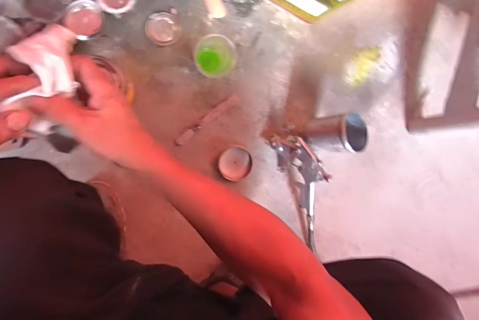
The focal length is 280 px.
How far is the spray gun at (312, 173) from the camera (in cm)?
57.9
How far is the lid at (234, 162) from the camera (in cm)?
61.1
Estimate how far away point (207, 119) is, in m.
0.60
